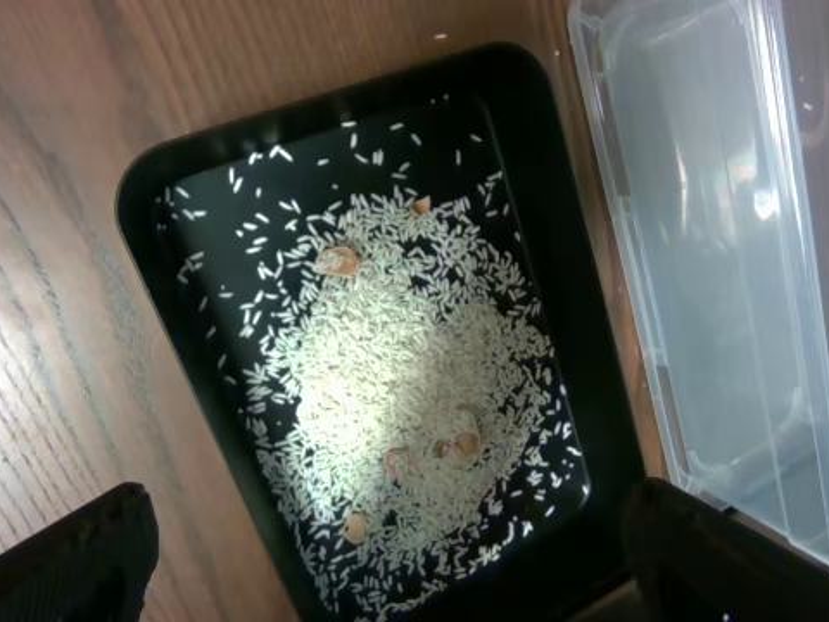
Is the black tray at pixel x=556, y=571 further left than the gripper is?
Answer:
No
Along the approach axis only, how far from the fingertips to the black tray, in mm?
Answer:
Roughly 154 mm
Is the black tray higher or lower than the gripper's aim point in the wrist camera, and by what distance, in mm?
Answer:
Down 204 mm
